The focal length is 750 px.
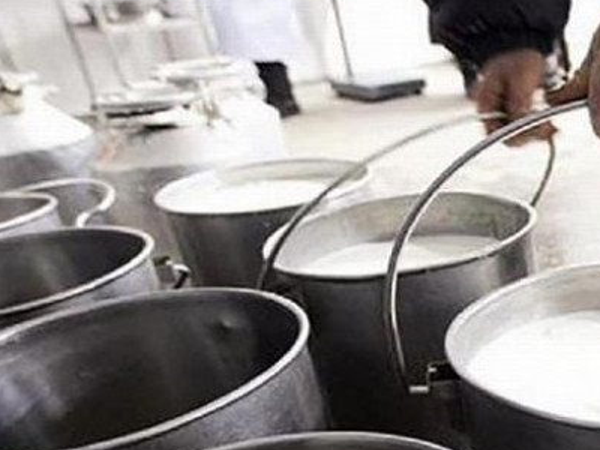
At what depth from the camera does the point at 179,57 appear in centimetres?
343

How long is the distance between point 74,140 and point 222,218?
0.69 metres

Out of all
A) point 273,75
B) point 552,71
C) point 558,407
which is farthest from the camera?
point 273,75

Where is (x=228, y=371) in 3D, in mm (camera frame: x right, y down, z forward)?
(-61, 126, 659)

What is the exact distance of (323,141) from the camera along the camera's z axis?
2.83 metres

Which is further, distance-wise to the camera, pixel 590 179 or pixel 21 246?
pixel 590 179

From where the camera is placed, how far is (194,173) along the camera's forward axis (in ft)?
4.05

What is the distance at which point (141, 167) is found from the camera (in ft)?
4.10

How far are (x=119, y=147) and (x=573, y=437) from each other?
103 cm

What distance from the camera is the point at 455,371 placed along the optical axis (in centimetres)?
51

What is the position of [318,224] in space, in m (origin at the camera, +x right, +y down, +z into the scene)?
(0.02, 0.00, 0.87)

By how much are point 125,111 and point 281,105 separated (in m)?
2.08

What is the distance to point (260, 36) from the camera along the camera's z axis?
2.93 metres

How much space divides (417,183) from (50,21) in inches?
78.9

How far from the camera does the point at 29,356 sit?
0.64 meters

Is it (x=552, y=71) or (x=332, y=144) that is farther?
(x=332, y=144)

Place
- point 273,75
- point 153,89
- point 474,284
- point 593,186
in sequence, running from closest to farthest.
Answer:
point 474,284 → point 153,89 → point 593,186 → point 273,75

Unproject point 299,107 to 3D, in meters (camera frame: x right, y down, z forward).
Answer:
(0.00, -0.54, 3.48)

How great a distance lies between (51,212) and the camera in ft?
3.13

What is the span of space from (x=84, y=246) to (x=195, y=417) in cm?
45

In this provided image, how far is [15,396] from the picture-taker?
65 cm

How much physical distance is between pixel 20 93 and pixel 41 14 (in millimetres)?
1992

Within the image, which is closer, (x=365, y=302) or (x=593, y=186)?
(x=365, y=302)
